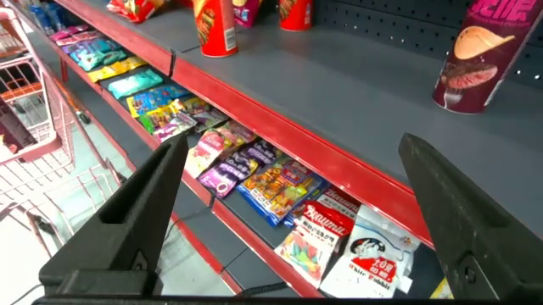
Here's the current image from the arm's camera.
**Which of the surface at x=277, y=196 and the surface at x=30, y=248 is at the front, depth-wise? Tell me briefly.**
Closer: the surface at x=277, y=196

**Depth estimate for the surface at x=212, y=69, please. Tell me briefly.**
Depth: 17.2in.

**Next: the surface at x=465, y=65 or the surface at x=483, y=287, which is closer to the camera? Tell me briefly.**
The surface at x=483, y=287 is closest.

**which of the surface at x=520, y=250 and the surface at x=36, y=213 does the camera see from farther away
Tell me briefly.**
The surface at x=36, y=213 is further.

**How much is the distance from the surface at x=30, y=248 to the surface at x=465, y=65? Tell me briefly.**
It's about 67.3in.

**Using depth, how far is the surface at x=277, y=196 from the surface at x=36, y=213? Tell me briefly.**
Straight line: 48.1in.

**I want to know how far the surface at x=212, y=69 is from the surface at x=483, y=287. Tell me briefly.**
16.8in

